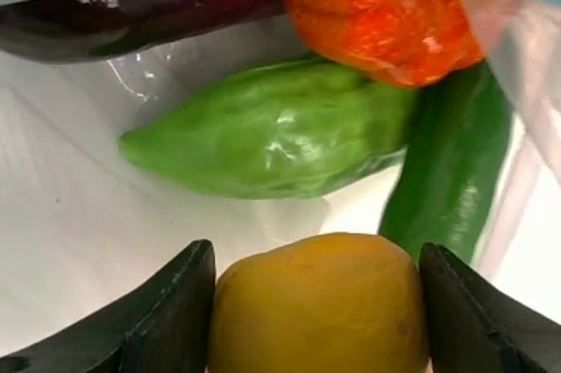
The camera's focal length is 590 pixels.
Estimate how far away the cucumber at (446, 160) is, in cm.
19.5
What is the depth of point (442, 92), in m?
0.195
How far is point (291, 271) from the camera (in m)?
0.126
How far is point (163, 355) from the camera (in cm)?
9.8
